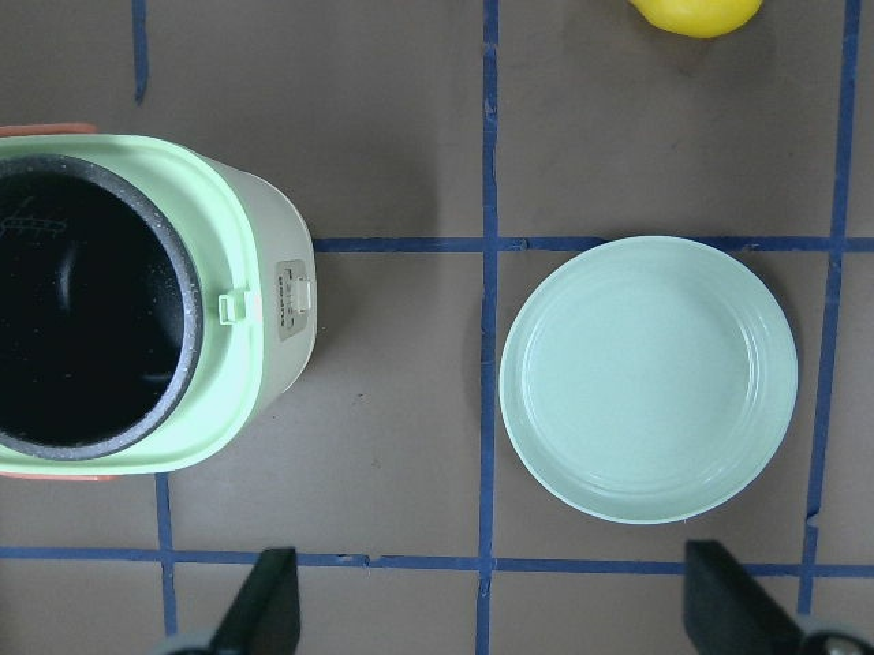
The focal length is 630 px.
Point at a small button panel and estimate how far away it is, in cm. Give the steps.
Location: (291, 300)
Edge pixels: (293, 261), (296, 333)
Span in the image = √((296 − 293)² + (333 − 261)²) = 72 px
Real span ≈ 4.1 cm
Distance = focal length × real span / span in the image = 630 × 4.1 / 72 = 35.9 cm
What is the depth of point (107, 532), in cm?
48.9
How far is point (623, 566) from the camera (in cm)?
47.3
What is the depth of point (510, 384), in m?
0.44
